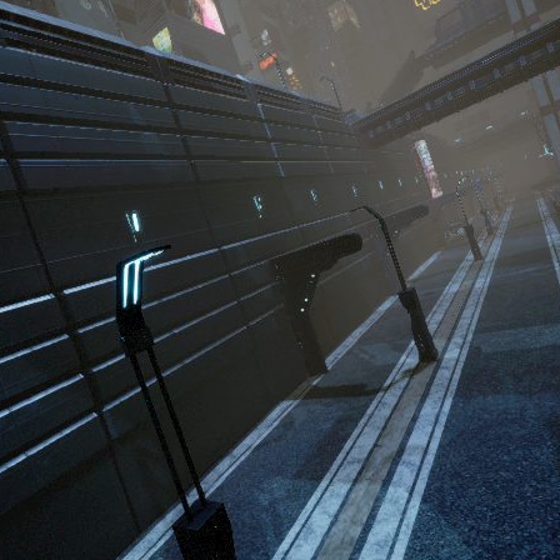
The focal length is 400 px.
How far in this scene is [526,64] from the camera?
80.8 feet

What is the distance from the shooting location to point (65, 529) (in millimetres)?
7858

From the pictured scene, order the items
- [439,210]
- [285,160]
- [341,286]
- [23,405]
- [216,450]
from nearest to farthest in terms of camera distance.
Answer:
1. [23,405]
2. [216,450]
3. [285,160]
4. [341,286]
5. [439,210]

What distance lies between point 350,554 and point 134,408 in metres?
5.56

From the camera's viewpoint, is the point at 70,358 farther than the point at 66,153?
No

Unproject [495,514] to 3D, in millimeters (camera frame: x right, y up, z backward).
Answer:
(3460, -3792, -6934)

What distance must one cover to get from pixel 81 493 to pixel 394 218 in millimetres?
21844

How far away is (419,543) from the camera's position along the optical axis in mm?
6789

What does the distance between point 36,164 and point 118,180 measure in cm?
219

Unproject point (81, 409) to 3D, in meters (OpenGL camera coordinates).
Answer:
(-4.34, -2.82, -8.45)

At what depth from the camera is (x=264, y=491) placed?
9.43 m

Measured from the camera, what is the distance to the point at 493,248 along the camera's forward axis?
31.6 metres

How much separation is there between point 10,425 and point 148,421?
3.35 meters

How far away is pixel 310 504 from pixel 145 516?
13.2ft

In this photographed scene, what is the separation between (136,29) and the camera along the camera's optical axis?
109ft

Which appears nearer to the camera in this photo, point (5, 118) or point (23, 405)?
point (23, 405)

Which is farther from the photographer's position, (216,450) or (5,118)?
(216,450)

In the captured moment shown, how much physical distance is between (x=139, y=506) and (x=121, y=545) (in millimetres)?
800

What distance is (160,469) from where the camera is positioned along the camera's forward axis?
32.7ft

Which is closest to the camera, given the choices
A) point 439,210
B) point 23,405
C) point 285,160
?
point 23,405

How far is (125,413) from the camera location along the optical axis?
9.29 m

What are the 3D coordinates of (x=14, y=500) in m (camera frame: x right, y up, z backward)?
(-4.90, -4.06, -7.06)

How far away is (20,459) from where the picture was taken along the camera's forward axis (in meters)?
7.30
